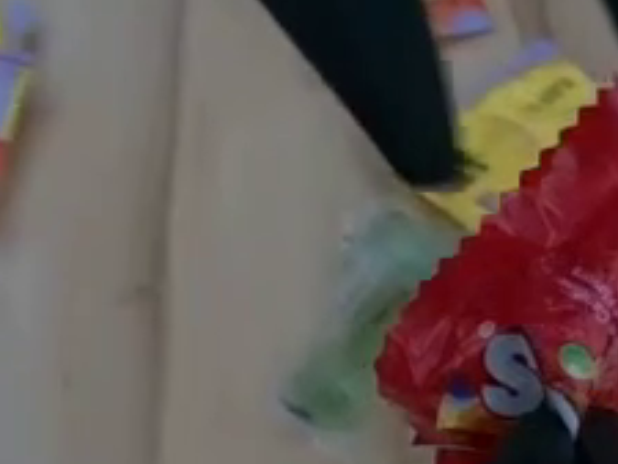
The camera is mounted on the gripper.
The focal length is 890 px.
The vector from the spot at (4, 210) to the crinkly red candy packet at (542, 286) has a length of 0.276 meters.
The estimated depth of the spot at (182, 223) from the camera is 0.328 meters.
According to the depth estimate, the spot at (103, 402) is 0.291 meters from the camera.
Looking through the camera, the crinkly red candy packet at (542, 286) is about 0.108 meters away.
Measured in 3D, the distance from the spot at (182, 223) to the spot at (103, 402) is 0.070 meters.
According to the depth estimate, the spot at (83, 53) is 0.391 meters from the camera.
